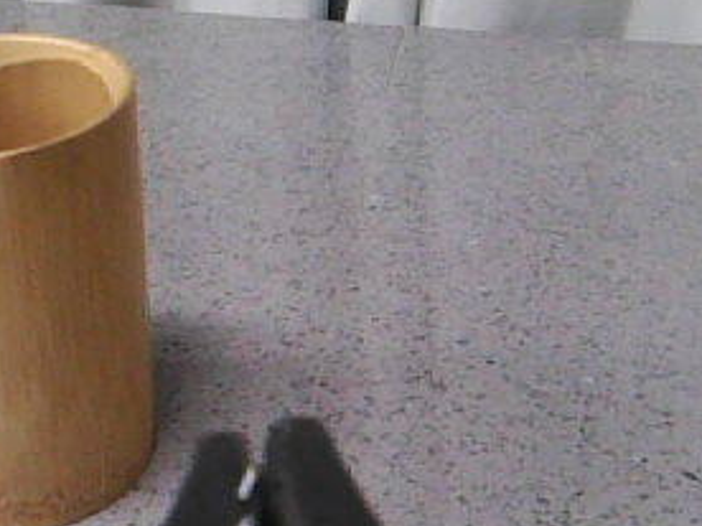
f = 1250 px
Query: Is the spot at pixel (553,428) more in the foreground than the spot at pixel (273,125)? (yes/no)
Result: Yes.
Query: Camera distance of the spot at pixel (604,171), in millimetres? Answer in a sentence.
Result: Along the camera's viewing axis, the spot at pixel (604,171) is 577 millimetres out.
Query: Depth of the spot at pixel (156,257) from the viewer, in millimetres? Answer in a sentence.
Result: The picture puts the spot at pixel (156,257) at a depth of 503 millimetres.
Query: nearer the camera? the spot at pixel (47,496) or the spot at pixel (247,476)
Answer in a sentence.
Result: Of the spot at pixel (47,496) and the spot at pixel (247,476), the camera is closer to the spot at pixel (247,476).
Query: Camera distance of the spot at pixel (123,354), in millimetres? Answer in a sentence.
Result: The z-distance from the camera to the spot at pixel (123,354) is 359 millimetres.
